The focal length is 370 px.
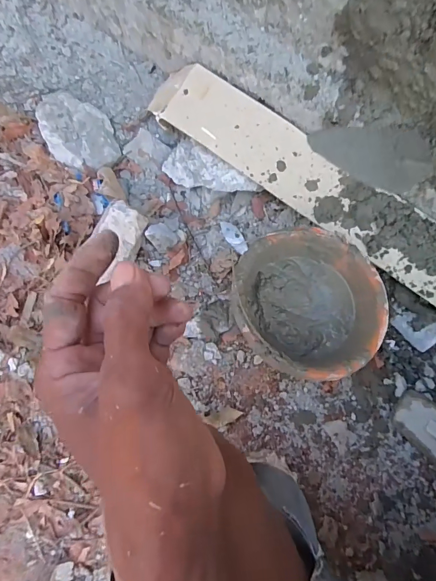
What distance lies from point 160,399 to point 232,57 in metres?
0.746

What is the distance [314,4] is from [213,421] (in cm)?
70.6

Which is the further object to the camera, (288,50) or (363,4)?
(288,50)

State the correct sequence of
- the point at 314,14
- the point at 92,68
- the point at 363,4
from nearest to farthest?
the point at 363,4 → the point at 314,14 → the point at 92,68

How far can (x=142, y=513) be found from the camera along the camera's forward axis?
0.158m

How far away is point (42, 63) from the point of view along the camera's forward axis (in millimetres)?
987

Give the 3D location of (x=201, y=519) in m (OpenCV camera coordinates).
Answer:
(-0.008, 0.111, 0.177)

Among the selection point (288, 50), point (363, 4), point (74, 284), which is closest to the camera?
point (74, 284)

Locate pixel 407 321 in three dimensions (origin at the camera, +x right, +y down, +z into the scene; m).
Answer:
(0.390, 0.064, 0.752)

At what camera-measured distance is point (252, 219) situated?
2.774 feet

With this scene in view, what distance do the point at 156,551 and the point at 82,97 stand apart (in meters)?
1.062

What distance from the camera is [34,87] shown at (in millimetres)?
967

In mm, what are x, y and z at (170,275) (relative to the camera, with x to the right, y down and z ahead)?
(-106, -34, 813)

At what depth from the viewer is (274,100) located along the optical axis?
741 mm

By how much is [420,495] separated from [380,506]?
9.2cm

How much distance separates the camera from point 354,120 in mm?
636

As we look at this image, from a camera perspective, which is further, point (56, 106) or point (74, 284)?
point (56, 106)

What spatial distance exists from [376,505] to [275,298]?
15.40 inches

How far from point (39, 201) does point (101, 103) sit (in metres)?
0.307

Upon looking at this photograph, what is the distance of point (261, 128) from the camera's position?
0.757 metres

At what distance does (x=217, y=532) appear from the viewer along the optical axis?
197 millimetres

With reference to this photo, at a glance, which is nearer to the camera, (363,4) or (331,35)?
(363,4)

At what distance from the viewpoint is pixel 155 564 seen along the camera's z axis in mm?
166
